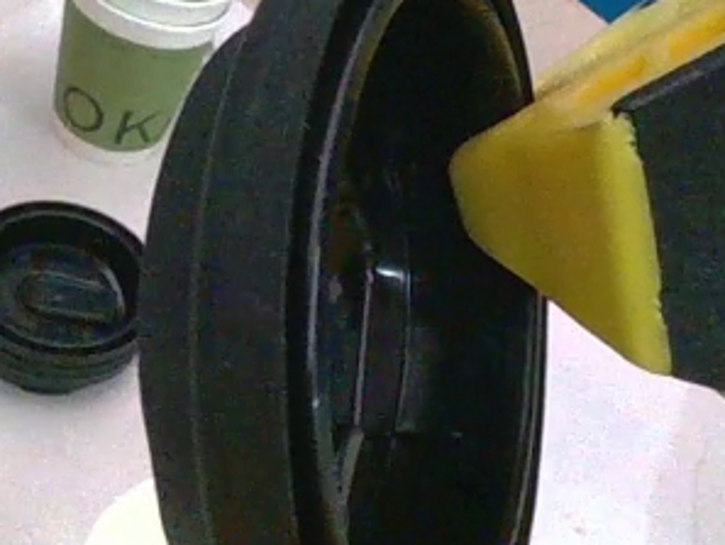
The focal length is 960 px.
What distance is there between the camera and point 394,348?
14.3 cm

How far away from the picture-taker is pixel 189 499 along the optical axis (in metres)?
0.083

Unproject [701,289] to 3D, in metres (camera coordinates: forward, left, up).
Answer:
(0.113, -0.040, -0.002)

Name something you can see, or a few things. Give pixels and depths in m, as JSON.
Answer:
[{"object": "black lid", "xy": [308, 292], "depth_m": 0.073}]

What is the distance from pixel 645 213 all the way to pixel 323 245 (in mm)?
51

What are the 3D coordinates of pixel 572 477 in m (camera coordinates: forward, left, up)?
(0.536, -0.117, -0.114)

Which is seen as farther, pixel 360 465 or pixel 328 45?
pixel 360 465

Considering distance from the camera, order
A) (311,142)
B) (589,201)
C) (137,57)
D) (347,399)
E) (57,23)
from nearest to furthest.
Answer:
(311,142) < (589,201) < (347,399) < (137,57) < (57,23)

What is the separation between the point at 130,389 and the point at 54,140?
170mm

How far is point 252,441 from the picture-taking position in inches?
2.86

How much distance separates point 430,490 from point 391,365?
0.063 feet

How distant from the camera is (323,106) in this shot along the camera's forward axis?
0.258ft

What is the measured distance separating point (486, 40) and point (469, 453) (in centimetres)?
5.7

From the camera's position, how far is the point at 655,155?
108 mm

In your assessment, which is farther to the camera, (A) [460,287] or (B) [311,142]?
(A) [460,287]

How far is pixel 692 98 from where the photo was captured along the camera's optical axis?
10.3cm

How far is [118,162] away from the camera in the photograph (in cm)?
54.9

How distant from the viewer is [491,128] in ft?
0.441
